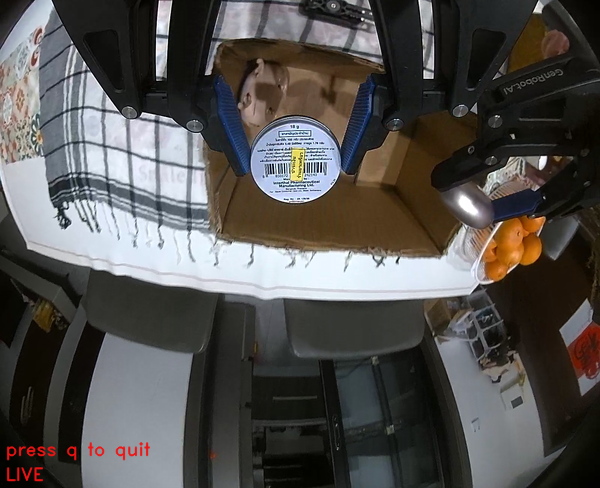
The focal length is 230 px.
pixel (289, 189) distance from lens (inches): 5
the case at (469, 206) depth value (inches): 5
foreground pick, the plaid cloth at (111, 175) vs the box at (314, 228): box
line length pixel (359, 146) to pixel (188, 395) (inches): 49
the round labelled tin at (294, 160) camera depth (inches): 5
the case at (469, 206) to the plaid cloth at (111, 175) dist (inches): 17
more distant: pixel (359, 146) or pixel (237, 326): pixel (237, 326)
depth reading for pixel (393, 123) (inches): 3
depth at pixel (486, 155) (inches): 3
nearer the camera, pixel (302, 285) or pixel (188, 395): pixel (302, 285)
